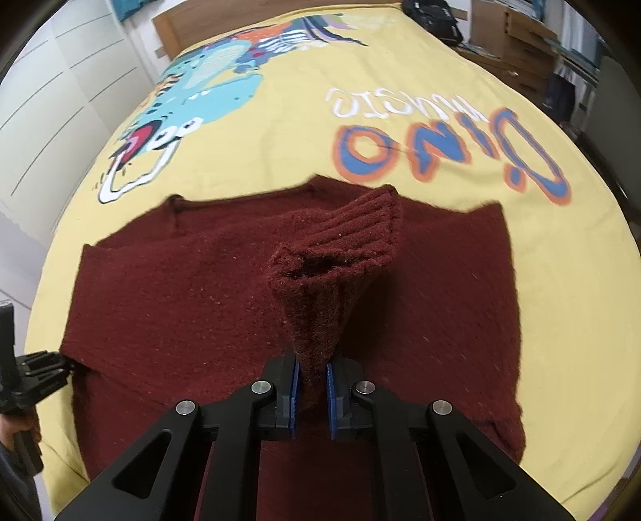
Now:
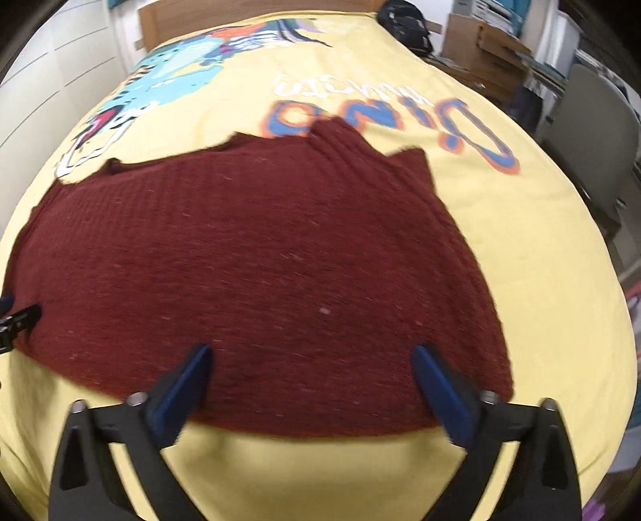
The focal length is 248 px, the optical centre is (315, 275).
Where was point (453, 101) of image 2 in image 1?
[503, 113]
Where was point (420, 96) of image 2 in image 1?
[473, 110]
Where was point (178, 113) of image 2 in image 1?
[231, 136]
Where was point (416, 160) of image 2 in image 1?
[496, 217]
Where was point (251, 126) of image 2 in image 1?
[324, 161]
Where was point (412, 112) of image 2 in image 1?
[472, 135]
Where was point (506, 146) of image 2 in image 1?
[558, 167]
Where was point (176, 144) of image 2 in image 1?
[242, 179]
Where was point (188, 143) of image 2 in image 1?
[257, 178]
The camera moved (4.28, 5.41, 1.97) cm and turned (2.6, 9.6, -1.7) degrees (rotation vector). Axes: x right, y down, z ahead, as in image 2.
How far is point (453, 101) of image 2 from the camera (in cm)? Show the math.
Same point in image 1: (503, 113)
Lens distortion: too large to triangulate
Depth: about 33.3 cm
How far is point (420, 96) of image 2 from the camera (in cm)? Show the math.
Same point in image 1: (473, 110)
Lens distortion: too large to triangulate
Depth: about 32.2 cm
